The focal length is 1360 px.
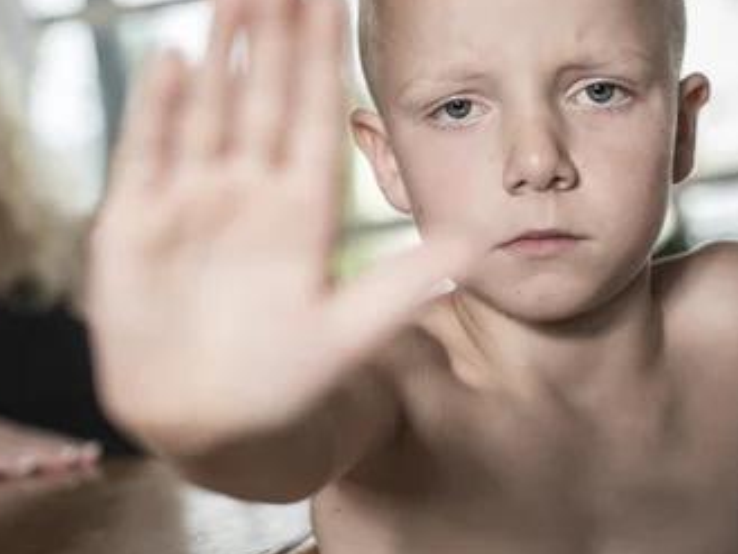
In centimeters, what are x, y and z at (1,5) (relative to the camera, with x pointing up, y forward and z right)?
(75, 369, -102)

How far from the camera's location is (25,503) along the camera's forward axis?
1456 millimetres

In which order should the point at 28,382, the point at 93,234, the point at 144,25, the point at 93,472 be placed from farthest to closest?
the point at 144,25 → the point at 28,382 → the point at 93,472 → the point at 93,234

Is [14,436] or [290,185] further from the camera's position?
[14,436]

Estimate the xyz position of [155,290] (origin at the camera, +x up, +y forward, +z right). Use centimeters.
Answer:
(-1, 57, -9)

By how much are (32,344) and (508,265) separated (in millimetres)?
1725

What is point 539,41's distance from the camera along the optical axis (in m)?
0.75

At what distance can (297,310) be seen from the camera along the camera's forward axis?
58 cm

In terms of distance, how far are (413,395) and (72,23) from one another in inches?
133

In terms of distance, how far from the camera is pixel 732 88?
330 centimetres

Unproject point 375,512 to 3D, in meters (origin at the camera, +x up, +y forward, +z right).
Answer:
(-0.15, 0.85, 0.00)

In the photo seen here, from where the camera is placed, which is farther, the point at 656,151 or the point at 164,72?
the point at 656,151

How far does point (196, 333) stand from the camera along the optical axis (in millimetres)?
576

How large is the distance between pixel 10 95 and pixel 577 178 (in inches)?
78.2

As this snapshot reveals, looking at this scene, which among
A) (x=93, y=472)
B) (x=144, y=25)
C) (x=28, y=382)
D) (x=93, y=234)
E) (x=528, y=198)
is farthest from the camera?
(x=144, y=25)

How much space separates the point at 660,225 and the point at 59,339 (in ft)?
5.69

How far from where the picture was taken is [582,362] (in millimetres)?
882

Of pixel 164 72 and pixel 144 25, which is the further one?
pixel 144 25

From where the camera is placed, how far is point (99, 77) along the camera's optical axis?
399 cm

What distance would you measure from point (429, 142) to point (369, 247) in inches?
113

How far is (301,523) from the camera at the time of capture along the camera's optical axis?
1.15 metres

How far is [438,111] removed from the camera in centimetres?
78

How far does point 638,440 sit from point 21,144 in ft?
6.03
